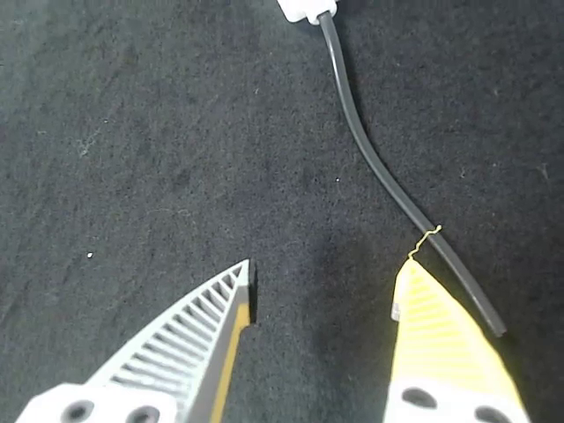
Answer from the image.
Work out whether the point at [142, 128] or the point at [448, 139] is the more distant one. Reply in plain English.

The point at [142, 128] is more distant.

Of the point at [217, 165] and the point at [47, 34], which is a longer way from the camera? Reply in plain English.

Farther: the point at [47, 34]

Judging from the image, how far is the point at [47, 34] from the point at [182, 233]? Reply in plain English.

Somewhere around 147 millimetres.

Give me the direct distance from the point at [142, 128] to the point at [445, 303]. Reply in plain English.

Roughly 154 millimetres.

